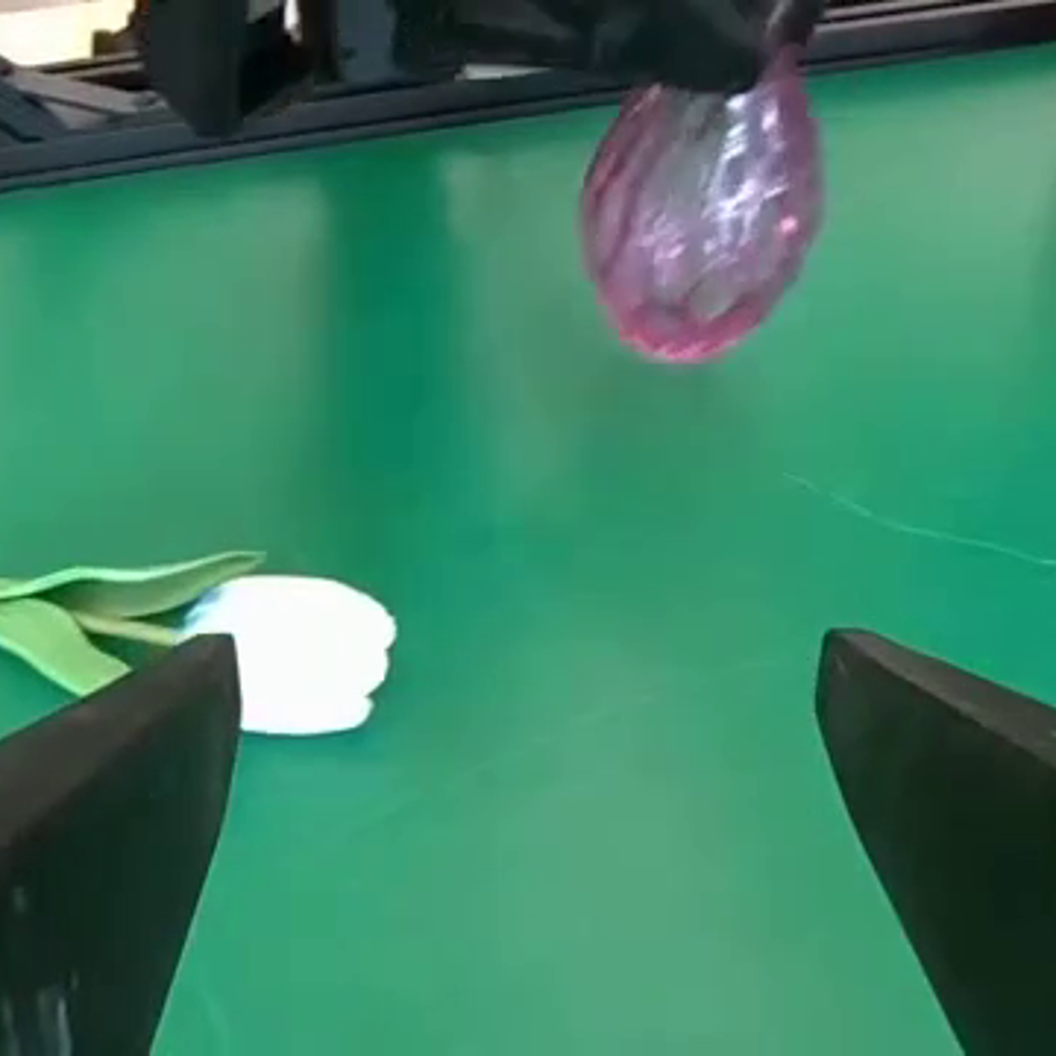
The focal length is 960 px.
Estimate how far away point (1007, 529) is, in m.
0.247
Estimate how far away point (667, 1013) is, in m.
0.182
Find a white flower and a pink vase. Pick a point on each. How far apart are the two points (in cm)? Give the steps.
White flower: pixel (309, 629), depth ≈ 21.7 cm
Pink vase: pixel (702, 195), depth ≈ 21.8 cm
Difference in the image plane ≈ 13.4 cm
Depth difference = 21.8 - 21.7 = 0.1 cm
Distance = √(difference in the image plane² + depth difference²) = √(13.4² + 0.1²) = 13.4 cm
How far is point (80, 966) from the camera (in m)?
0.071
